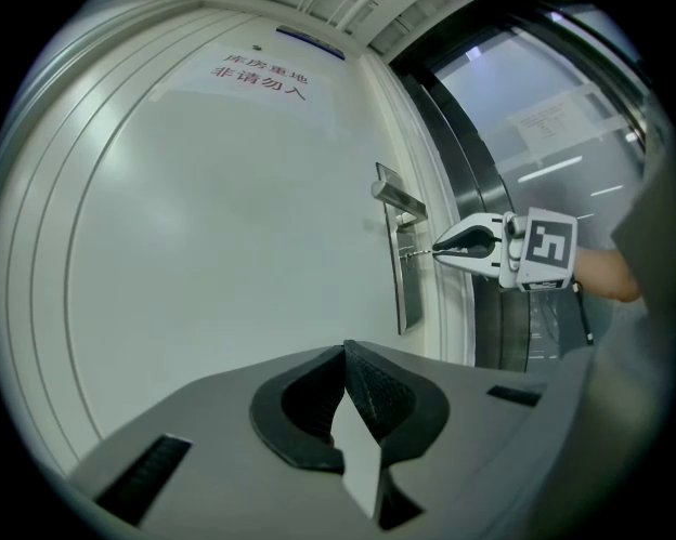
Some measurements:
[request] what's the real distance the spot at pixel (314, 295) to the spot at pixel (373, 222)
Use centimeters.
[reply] 15.5 cm
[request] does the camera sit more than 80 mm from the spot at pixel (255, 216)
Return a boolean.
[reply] true
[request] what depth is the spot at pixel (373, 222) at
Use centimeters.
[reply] 25.9 cm
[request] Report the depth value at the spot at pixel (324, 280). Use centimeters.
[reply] 19.8 cm
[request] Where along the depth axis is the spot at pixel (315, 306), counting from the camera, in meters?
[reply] 0.187 m
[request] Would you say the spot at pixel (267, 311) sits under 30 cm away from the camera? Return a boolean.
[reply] true
